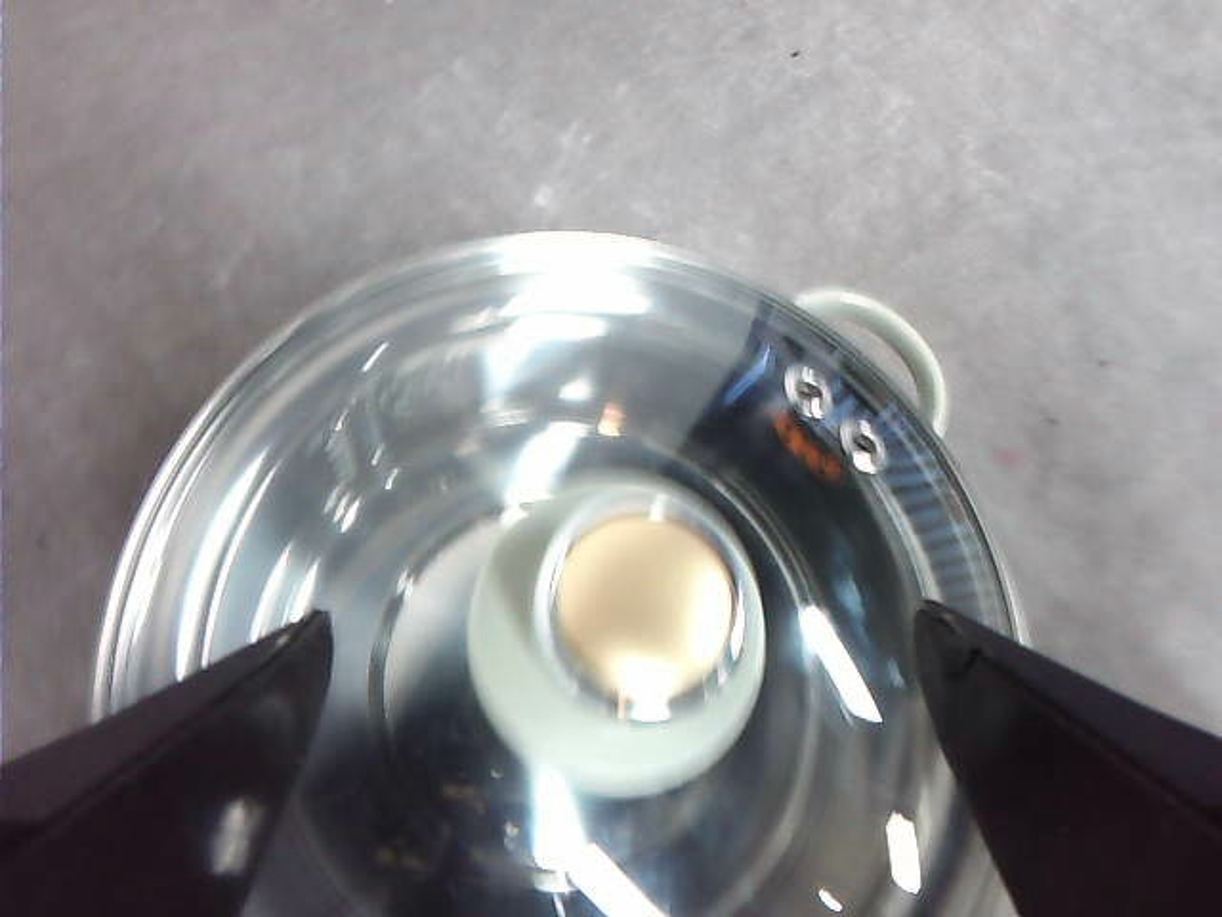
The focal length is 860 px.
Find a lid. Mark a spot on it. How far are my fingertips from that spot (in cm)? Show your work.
Where the fingertips would meet: pixel (632, 668), depth ≈ 12.3 cm
Lid: pixel (617, 524), depth ≈ 19.0 cm
Forward = object depth - fingertip depth = 19.0 - 12.3 = 6.7 cm
Right of the fingertips ≈ -0.3 cm
Down from the fingertips ≈ -1.5 cm
Distance = √(forward² + right² + down²) = √(6.7² + (-0.3)² + (-1.5)²) = 6.9 cm
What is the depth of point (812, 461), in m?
0.289
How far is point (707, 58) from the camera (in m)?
0.490
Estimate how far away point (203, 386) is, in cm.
37.9
